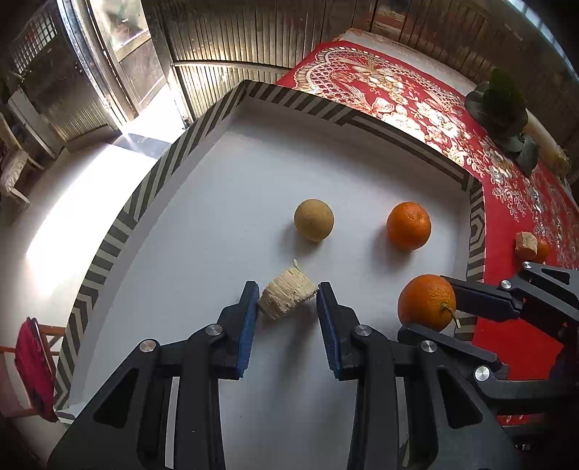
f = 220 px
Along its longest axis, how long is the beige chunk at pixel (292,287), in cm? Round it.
approximately 3 centimeters
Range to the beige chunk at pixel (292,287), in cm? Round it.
approximately 10 centimeters
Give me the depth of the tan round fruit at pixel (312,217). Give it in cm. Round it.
approximately 13 centimeters
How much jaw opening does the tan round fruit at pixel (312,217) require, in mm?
approximately 25 millimeters
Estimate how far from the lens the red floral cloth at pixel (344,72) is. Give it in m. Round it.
approximately 0.22 meters
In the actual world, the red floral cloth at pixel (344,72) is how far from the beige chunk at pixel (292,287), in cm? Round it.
approximately 27 centimeters
